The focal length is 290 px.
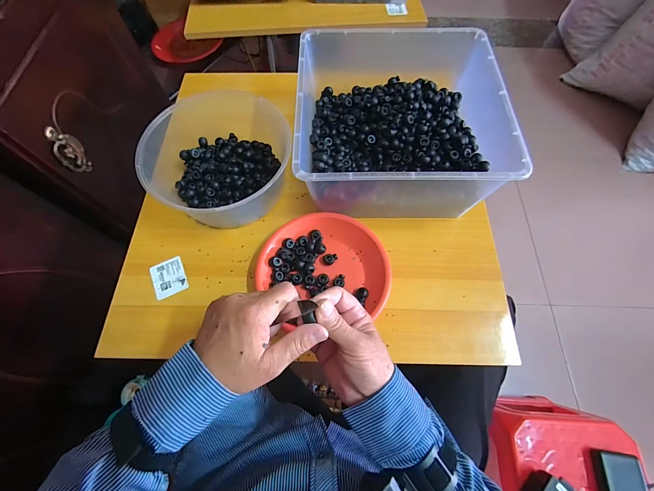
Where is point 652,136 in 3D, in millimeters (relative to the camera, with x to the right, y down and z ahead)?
(1067, -359, 966)

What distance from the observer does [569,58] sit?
4.133 ft

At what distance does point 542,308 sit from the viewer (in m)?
0.891

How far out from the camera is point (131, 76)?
598 mm

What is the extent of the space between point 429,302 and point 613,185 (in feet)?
3.957

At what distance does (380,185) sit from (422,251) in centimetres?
12.8

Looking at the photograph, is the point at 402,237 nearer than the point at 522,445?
Yes

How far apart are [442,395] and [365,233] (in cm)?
26.5

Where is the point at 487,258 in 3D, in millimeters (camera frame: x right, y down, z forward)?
(253, 20, 465)

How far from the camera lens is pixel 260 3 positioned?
2.402 ft

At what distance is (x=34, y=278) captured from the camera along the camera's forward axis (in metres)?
0.480

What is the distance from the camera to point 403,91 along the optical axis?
50.6cm

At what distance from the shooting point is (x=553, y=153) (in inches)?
52.70

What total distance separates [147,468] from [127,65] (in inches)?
26.96

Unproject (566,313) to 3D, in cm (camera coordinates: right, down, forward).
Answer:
(96.8, 27.4, 118.8)

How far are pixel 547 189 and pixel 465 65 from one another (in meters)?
1.119

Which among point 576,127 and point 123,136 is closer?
point 123,136

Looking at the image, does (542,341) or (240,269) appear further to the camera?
(542,341)

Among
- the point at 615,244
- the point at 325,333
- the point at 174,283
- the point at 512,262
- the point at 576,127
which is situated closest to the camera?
the point at 325,333

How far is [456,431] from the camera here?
0.413 metres

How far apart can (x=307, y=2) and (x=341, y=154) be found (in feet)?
1.681

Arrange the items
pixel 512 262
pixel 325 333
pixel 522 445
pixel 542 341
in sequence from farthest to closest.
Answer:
pixel 512 262 → pixel 542 341 → pixel 522 445 → pixel 325 333

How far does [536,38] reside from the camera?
4.540 ft
